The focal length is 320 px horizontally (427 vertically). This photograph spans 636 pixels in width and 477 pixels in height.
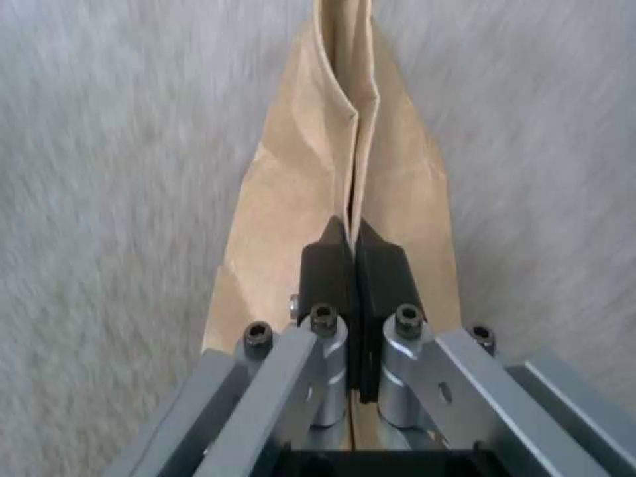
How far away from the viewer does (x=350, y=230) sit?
131 mm
